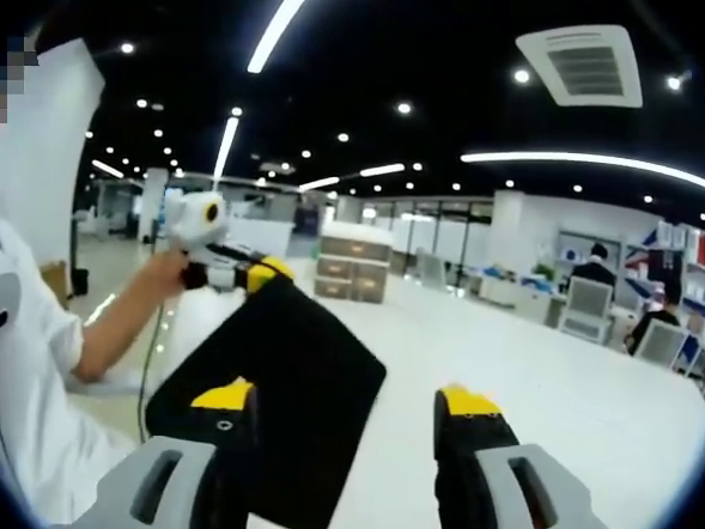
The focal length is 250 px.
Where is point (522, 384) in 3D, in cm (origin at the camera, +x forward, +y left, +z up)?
(37.3, -33.4, -23.2)

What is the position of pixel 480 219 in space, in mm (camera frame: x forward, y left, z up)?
(5130, -2868, 1024)

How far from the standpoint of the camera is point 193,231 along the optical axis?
25.8 centimetres

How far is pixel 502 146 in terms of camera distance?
10.655 feet

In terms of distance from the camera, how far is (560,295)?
2.010 meters

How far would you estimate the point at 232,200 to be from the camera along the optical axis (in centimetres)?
541.2

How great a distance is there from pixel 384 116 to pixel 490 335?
3610 mm

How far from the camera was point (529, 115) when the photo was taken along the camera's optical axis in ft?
7.104

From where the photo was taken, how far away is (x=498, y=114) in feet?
8.013

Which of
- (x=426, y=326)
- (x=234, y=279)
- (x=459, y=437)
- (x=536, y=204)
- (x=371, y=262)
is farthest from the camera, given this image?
(x=536, y=204)

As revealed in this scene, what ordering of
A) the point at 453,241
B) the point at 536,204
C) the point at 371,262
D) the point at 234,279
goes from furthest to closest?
the point at 453,241 → the point at 536,204 → the point at 371,262 → the point at 234,279

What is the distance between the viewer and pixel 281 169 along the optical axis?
209.90 inches

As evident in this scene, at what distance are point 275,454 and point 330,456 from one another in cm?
5.8

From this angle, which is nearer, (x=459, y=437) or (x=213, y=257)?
(x=459, y=437)

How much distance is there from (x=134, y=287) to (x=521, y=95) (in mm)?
3307

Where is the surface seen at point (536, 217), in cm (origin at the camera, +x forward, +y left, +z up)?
(416.0, -378.8, 100.6)

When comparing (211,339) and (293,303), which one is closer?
(211,339)

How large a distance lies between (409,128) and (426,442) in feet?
13.647

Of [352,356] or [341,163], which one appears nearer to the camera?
[352,356]

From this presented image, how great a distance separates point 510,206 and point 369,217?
10.662 ft

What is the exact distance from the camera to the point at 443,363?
46.3cm

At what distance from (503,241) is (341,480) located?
5628 mm

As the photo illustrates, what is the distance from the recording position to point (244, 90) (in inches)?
104.60
